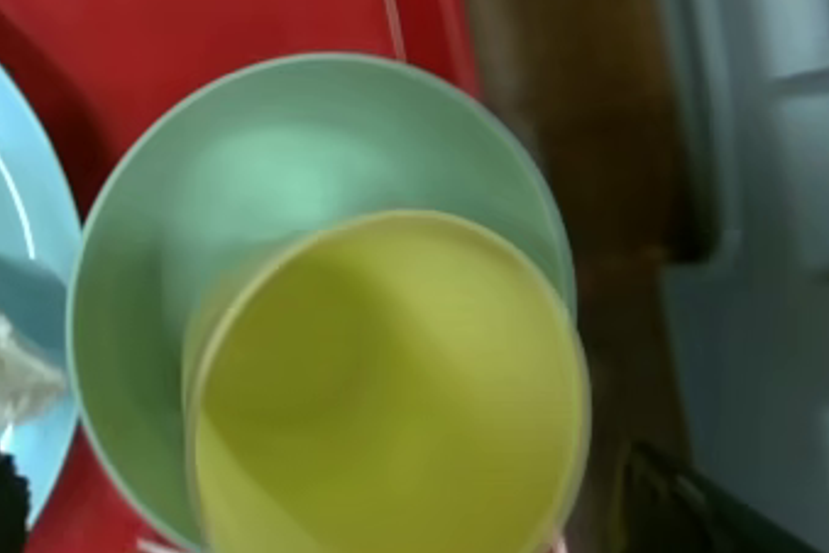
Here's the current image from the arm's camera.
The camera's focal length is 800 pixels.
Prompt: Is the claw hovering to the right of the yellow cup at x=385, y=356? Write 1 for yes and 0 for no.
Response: 0

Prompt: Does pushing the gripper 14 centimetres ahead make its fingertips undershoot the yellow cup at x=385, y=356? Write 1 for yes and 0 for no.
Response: 0

